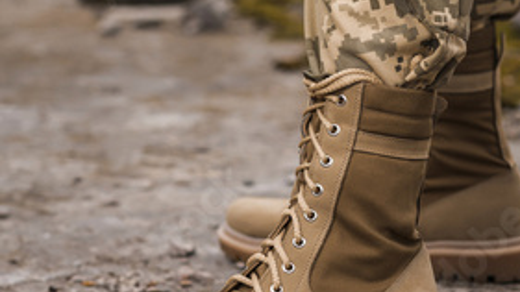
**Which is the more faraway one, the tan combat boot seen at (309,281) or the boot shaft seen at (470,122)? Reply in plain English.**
The boot shaft.

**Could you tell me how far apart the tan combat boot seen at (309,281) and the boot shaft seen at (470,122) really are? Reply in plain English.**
It comes to 0.3m.

